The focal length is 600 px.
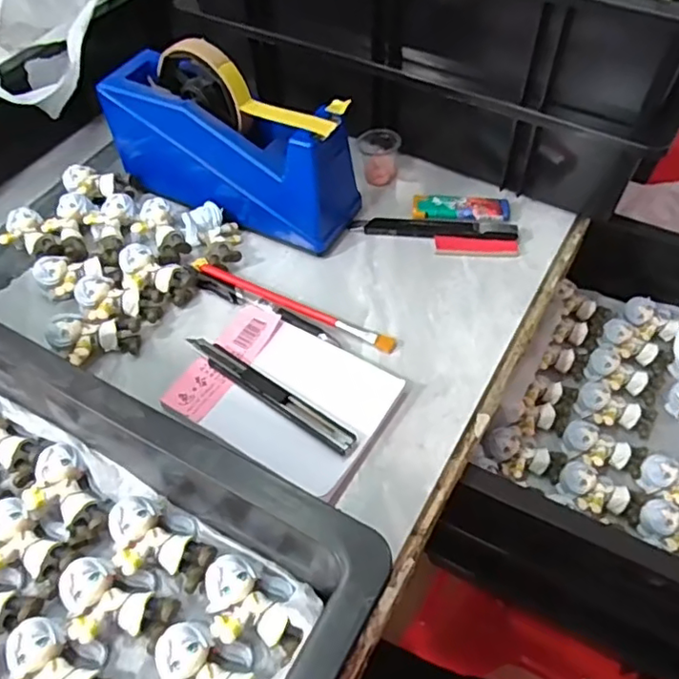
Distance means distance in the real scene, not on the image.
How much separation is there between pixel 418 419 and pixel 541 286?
157 millimetres

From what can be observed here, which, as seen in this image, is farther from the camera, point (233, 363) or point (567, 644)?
point (567, 644)

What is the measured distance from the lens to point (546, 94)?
0.43 m

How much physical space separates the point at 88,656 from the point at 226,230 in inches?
12.09

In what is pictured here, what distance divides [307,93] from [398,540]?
1.444ft

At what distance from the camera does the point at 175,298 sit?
17.57 inches

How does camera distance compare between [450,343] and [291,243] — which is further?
[291,243]

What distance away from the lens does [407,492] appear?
0.36 m

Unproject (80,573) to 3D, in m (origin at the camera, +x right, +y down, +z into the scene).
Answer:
(-0.132, 0.119, 0.304)

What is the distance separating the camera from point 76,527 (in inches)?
13.31

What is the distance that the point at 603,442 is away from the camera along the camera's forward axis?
1.616ft

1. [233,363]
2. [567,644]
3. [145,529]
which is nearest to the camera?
[145,529]

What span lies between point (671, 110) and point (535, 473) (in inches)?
11.25

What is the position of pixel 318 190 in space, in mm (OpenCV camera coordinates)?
(-15, -108, 433)

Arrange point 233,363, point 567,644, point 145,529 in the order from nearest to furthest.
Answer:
point 145,529
point 233,363
point 567,644

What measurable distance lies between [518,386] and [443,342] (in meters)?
0.12

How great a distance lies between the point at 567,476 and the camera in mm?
476

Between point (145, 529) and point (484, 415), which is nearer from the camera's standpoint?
point (145, 529)

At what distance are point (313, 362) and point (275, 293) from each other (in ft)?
0.22

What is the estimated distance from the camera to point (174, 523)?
1.118ft

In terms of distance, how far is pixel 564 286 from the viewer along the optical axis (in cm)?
58.3

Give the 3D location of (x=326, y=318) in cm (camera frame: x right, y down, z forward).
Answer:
(-0.9, -1.5, 42.9)

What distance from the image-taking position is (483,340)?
1.394ft
